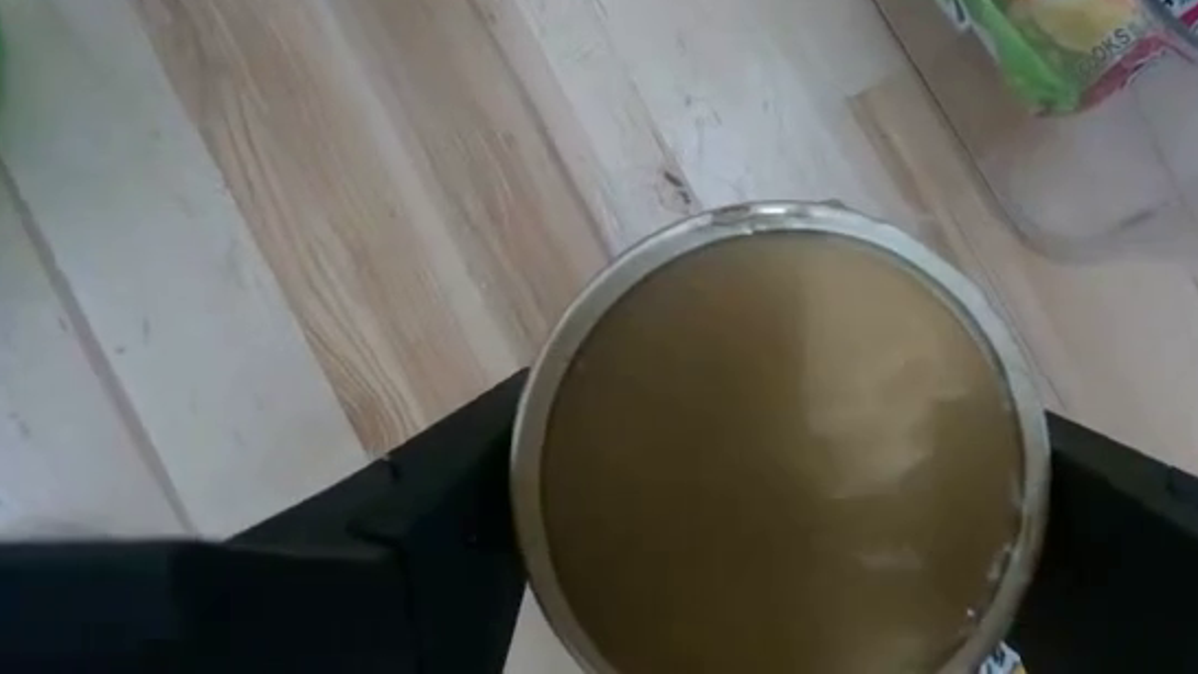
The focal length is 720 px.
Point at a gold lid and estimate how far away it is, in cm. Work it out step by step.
Pixel: (780, 435)
Edges: (512, 437), (1047, 437)
Apparent size = 1047 − 512 = 535 px
Physical size ≈ 5.9 cm
Depth = focal length × physical size / apparent size = 720 × 5.9 / 535 = 7.9 cm
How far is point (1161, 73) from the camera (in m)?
0.206
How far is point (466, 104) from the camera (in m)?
0.189
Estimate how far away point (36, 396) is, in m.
0.175
